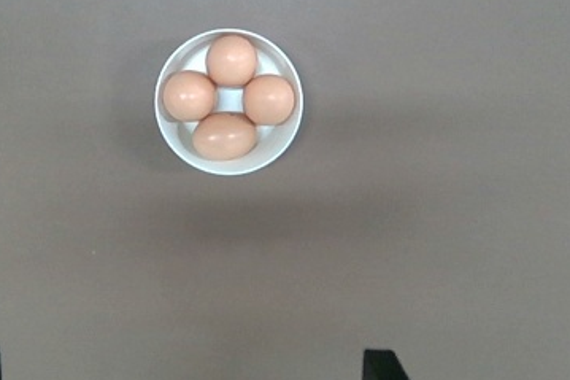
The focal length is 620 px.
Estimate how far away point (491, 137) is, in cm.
54.1
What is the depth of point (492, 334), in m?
0.581
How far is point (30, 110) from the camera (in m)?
0.551
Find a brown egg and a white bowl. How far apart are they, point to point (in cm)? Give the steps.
Brown egg: at (226, 135), depth ≈ 50.4 cm
White bowl: at (189, 56), depth ≈ 52.0 cm
Gap in the image plane ≈ 7.4 cm
Depth gap = 52.0 − 50.4 = 1.6 cm
Total distance = √(gap in the image plane² + depth gap²) = √(7.4² + 1.6²) = 7.6 cm
